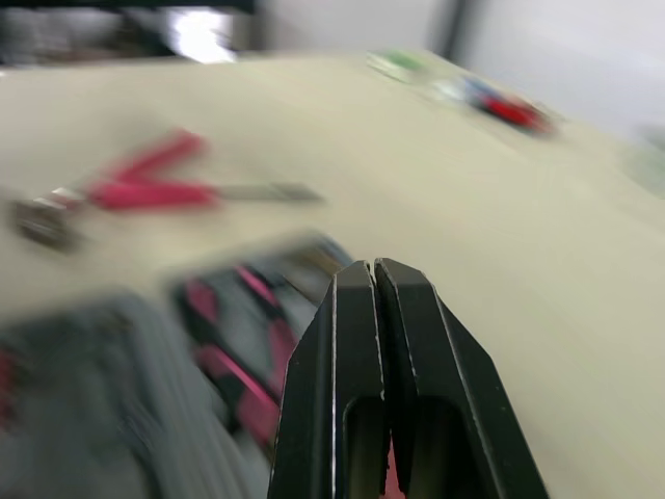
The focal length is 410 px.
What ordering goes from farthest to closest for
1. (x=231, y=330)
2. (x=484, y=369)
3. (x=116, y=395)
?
(x=231, y=330)
(x=116, y=395)
(x=484, y=369)

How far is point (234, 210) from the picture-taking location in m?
0.33

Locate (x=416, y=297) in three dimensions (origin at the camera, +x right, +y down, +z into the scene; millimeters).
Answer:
(15, 8, 73)

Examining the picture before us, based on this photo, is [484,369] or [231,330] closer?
[484,369]

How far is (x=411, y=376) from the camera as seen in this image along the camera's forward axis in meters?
0.06

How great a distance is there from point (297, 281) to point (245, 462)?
0.365 feet

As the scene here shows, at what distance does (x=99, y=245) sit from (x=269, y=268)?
126 mm

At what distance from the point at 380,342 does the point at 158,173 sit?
13.63 inches

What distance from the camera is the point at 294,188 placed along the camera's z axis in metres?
0.36

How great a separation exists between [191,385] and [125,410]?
3.2cm

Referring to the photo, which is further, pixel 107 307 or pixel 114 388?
pixel 107 307

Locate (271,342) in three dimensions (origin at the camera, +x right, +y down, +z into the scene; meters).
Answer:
(-0.033, 0.049, 0.219)

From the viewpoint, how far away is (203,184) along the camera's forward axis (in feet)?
1.15

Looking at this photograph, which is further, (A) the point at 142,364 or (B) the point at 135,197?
(B) the point at 135,197

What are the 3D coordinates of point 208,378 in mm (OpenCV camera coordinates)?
(-61, 63, 198)

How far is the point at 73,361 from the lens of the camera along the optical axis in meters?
0.21

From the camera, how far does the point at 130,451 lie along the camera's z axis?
0.17m

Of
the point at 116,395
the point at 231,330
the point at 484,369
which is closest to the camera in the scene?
the point at 484,369

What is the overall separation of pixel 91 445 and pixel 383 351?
0.566ft

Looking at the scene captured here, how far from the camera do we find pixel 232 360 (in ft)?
0.68

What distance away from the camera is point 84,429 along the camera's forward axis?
18.1 cm

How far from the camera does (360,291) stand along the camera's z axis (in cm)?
7.5

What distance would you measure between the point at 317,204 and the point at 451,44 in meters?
0.66
